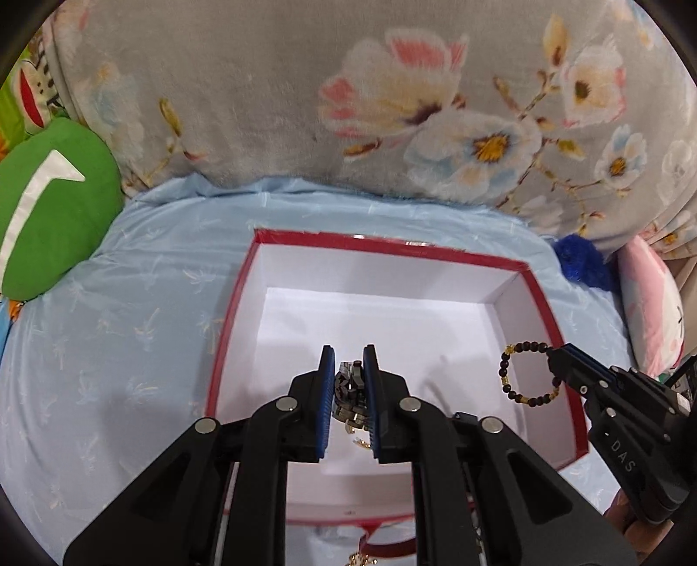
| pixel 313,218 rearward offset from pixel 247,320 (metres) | 0.161 |
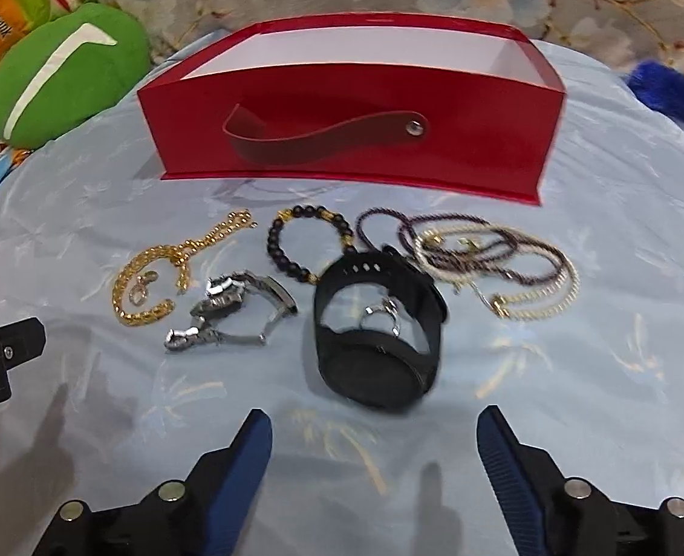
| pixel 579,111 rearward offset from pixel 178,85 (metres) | 0.128 |
